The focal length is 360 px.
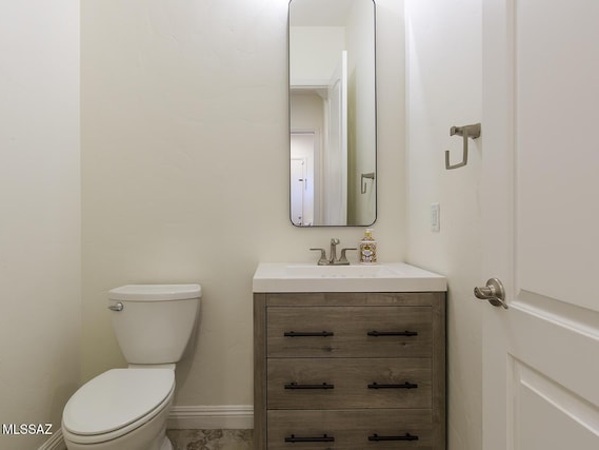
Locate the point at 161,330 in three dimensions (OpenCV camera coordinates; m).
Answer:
(-0.64, 0.49, 1.64)

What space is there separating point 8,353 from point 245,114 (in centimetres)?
145

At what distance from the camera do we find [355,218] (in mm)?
1897

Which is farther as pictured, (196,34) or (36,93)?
(196,34)

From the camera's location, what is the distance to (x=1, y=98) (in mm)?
1320

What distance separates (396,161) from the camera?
1918mm

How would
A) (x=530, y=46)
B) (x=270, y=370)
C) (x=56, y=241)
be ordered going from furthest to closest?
(x=56, y=241), (x=270, y=370), (x=530, y=46)

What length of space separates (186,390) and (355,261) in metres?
1.11

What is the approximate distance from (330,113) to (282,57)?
0.38 meters

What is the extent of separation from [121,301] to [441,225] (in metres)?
1.45

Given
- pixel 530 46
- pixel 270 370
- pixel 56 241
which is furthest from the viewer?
pixel 56 241

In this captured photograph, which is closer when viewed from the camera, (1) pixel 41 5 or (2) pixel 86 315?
(1) pixel 41 5

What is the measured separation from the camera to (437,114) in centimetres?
149

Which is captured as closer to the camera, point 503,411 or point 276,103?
point 503,411

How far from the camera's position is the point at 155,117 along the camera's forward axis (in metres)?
1.85

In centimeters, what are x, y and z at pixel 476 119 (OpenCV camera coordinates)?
(58, -35, 118)

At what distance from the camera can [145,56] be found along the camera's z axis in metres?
1.84

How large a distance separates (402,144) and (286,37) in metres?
0.83

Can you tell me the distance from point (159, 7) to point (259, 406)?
6.47ft

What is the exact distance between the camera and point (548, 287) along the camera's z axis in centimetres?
67

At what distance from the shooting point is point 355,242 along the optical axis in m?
1.91

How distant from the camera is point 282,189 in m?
1.88

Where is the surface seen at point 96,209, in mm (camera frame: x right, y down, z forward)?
(-1060, -83, 1846)
